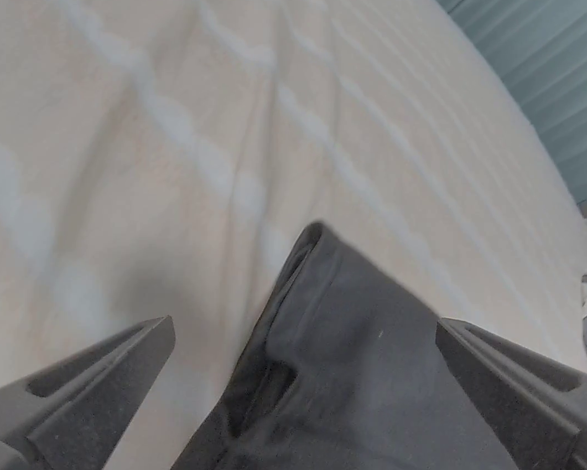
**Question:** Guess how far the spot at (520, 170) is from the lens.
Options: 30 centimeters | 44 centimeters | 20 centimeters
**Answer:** 44 centimeters

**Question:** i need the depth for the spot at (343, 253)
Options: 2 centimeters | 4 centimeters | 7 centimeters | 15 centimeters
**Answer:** 15 centimeters

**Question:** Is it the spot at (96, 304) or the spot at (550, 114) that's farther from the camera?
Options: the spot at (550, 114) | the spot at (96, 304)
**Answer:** the spot at (550, 114)

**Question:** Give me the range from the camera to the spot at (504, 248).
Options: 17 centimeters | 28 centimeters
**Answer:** 28 centimeters

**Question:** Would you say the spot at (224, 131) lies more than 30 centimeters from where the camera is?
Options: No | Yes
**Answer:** No

